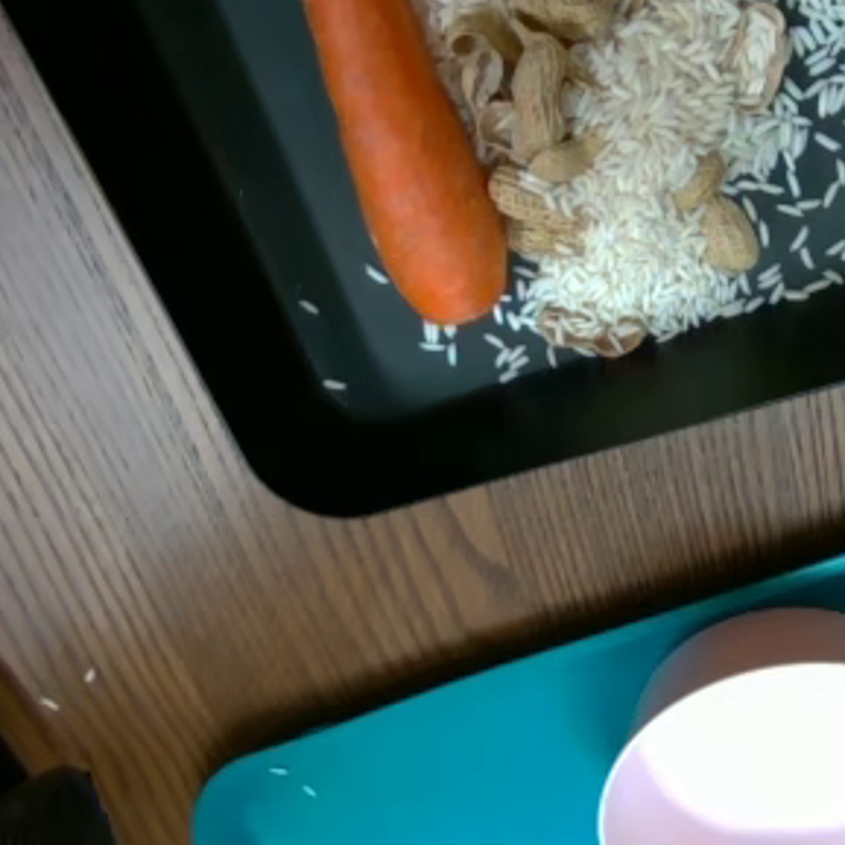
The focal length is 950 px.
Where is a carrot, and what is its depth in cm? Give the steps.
Location: (419, 176)
Edge pixels: (347, 150), (454, 112)
Apparent size = sqrt((454 - 347)^2 + (150 - 112)^2) = 114 px
True size: about 2.6 cm
Depth = focal length * true size / apparent size = 950 * 2.6 / 114 = 21.7 cm
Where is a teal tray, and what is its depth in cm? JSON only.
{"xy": [399, 831], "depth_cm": 34.9}
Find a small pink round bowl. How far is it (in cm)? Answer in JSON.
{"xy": [808, 802], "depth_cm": 32.4}
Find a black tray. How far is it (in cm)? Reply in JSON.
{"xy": [165, 33], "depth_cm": 22.7}
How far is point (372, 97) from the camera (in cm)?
21.1
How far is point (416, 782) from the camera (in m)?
0.338
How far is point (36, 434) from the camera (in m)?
0.285
